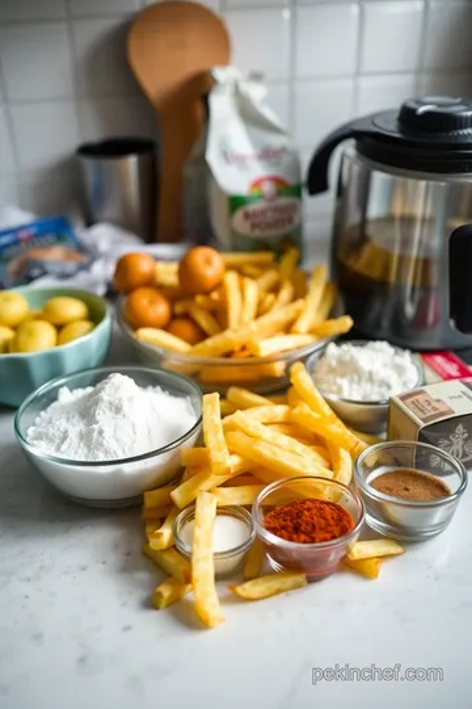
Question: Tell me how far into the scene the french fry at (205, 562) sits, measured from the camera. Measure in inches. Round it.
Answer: around 31 in

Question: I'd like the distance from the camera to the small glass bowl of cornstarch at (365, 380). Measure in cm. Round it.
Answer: around 96 cm

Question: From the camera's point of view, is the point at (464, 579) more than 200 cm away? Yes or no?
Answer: no

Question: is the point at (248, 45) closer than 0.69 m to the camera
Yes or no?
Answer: no

